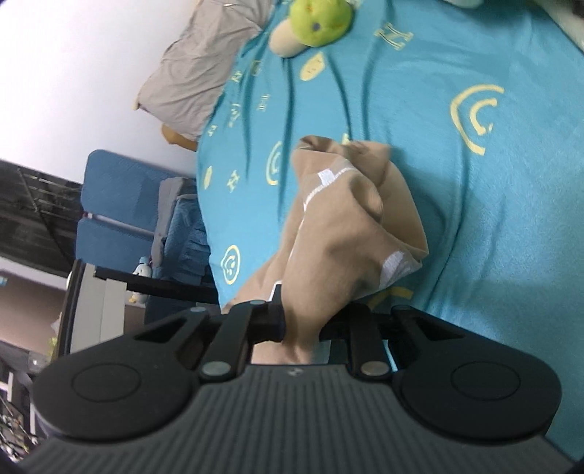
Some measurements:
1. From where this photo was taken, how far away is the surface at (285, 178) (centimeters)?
Close to 38.1 centimeters.
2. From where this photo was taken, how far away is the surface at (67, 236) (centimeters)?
Close to 131.6 centimeters.
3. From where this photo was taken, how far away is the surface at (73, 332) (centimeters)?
Close to 50.1 centimeters.
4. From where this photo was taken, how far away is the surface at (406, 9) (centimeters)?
Close to 27.2 centimeters.
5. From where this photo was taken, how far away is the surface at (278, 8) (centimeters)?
Close to 72.2 centimeters.
